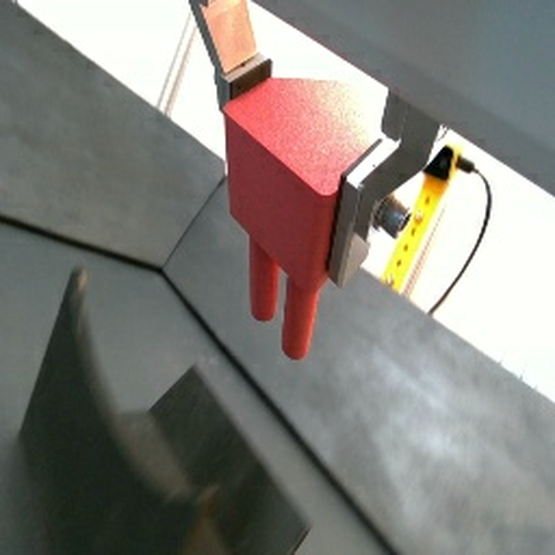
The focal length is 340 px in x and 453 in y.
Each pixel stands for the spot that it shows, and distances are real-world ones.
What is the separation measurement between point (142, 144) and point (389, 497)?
0.474 metres

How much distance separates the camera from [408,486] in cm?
29.4

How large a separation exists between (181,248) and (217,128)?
0.392m

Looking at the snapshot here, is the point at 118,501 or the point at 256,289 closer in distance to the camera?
the point at 118,501

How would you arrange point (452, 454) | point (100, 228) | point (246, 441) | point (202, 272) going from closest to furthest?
point (246, 441)
point (452, 454)
point (100, 228)
point (202, 272)

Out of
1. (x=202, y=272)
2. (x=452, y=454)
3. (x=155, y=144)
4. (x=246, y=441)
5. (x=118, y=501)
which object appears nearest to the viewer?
(x=118, y=501)

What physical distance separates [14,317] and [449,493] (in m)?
0.365

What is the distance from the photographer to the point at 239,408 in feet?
1.085

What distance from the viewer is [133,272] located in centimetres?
45.6

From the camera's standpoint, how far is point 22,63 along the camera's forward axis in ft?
1.289

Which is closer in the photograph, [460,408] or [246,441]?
[246,441]

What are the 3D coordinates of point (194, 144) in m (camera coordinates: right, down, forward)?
(-0.138, -0.182, 0.606)

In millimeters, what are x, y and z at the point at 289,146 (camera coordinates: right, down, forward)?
(7, -37, 125)

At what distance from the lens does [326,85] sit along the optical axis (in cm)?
14.8

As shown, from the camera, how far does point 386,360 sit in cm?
37.1

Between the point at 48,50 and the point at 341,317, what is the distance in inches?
17.37

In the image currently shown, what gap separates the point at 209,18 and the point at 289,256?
7.2cm

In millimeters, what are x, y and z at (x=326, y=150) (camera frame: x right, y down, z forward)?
(20, -36, 125)

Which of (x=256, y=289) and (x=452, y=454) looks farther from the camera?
(x=452, y=454)

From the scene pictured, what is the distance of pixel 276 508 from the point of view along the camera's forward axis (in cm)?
19.1

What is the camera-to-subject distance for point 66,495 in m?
0.144

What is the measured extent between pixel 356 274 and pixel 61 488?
378 mm

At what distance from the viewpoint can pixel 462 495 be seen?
0.286 meters
